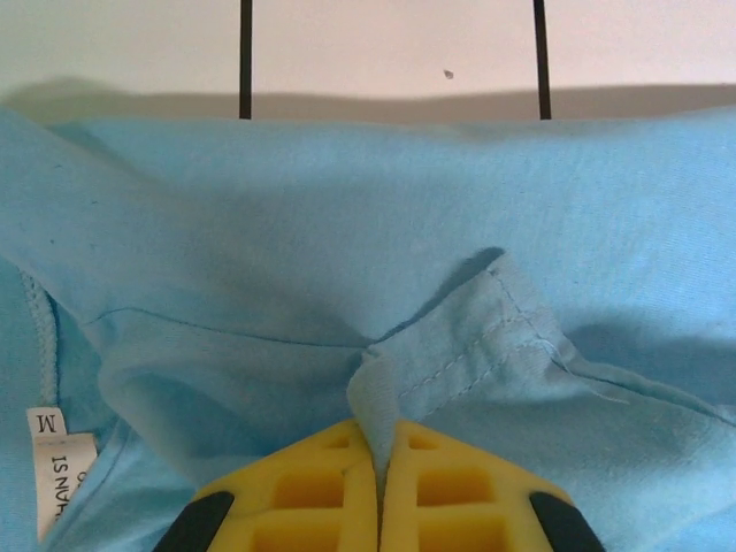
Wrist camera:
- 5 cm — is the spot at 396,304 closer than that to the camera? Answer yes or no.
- No.
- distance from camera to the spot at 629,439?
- 12.1 cm.
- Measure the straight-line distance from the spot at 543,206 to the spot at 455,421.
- 6.8 cm.
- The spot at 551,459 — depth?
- 11.6 cm.
